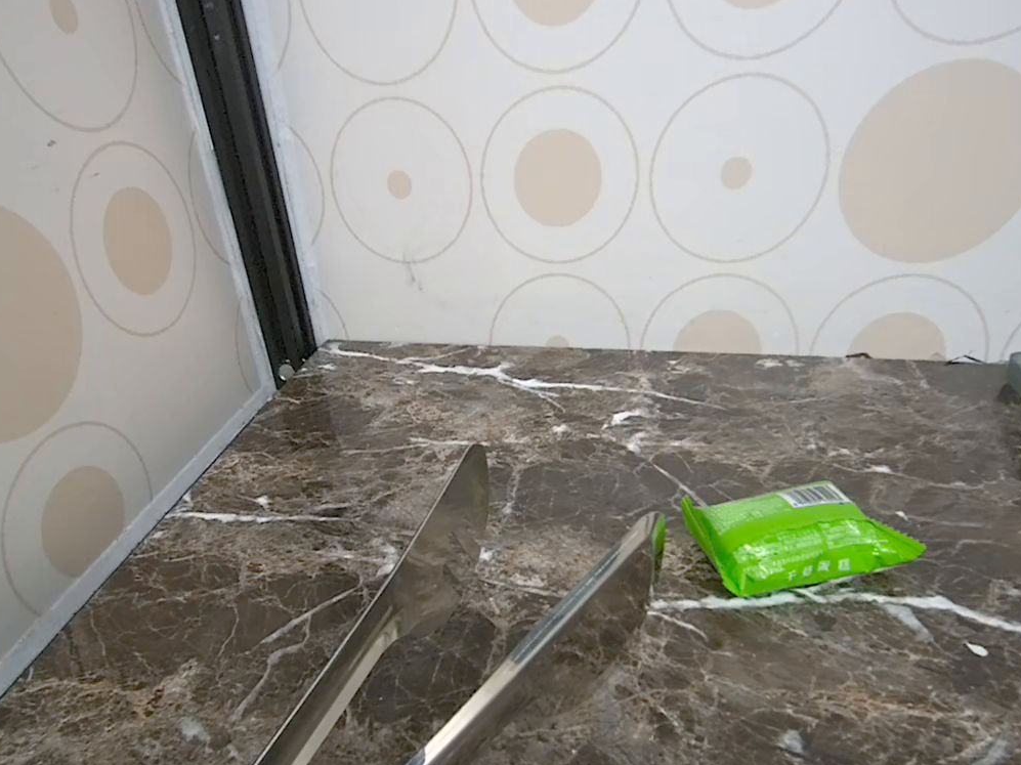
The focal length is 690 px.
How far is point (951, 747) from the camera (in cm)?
22.1
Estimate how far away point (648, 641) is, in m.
0.27
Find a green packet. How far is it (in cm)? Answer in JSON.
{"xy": [798, 542], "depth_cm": 27.6}
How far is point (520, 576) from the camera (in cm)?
30.1
